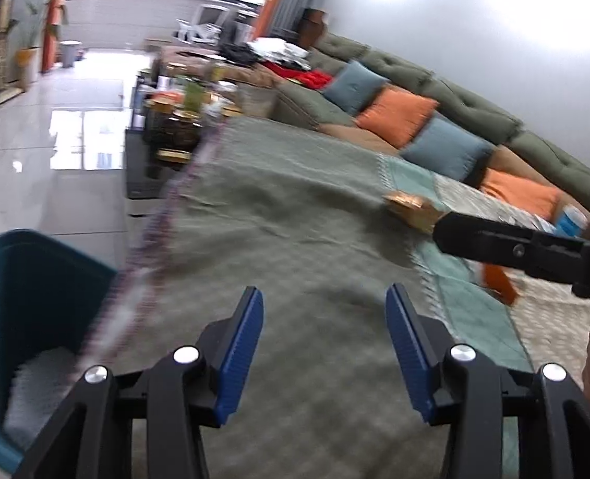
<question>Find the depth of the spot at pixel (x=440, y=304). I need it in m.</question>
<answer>0.241 meters</answer>
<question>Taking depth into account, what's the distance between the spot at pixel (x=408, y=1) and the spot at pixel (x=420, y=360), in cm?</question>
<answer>298.0 centimeters</answer>
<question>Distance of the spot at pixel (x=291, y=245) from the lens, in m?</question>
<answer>0.240 meters</answer>
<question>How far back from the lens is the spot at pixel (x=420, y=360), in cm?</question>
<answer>7.8 centimeters</answer>
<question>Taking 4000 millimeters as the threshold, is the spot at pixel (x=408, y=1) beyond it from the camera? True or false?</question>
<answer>False</answer>
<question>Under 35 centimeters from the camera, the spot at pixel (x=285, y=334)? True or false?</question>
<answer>True</answer>
